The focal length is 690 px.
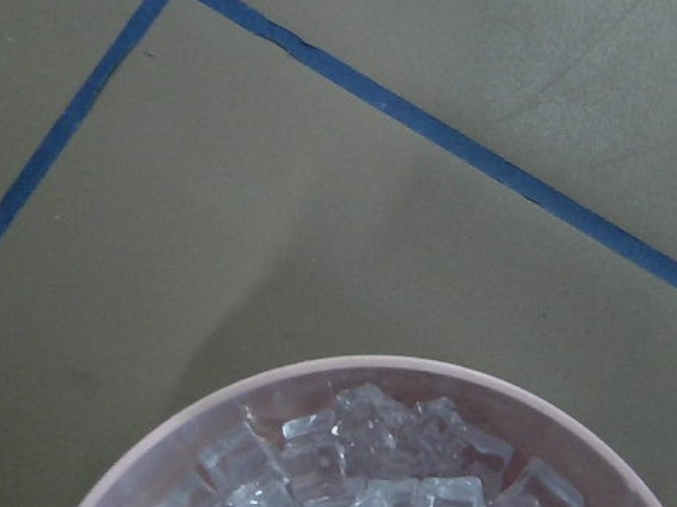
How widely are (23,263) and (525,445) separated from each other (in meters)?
0.224

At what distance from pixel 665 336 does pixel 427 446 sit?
0.415ft

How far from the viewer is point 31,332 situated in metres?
0.305

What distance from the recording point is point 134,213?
30.8 cm

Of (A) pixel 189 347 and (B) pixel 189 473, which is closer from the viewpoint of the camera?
(B) pixel 189 473

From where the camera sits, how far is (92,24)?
318 millimetres

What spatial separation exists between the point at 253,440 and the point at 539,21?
0.724ft

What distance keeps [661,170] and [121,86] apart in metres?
0.245

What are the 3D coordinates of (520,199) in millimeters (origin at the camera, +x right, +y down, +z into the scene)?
(80, -24, 302)

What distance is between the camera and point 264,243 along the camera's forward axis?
305 millimetres

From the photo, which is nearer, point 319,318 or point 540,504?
point 540,504

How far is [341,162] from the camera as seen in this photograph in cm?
30.7

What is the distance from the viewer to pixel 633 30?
0.308 meters

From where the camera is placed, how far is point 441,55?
0.310 metres

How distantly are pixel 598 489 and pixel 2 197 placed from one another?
10.62 inches

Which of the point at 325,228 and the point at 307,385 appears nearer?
the point at 307,385

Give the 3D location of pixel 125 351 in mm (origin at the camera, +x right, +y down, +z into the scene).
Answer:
(-92, 43, 302)

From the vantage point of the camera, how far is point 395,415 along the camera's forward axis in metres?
0.242

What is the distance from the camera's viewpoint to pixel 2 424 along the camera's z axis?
0.301 metres

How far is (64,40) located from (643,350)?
0.959 ft

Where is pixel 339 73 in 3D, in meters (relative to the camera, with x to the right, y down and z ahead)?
(0.001, -0.081, 0.311)
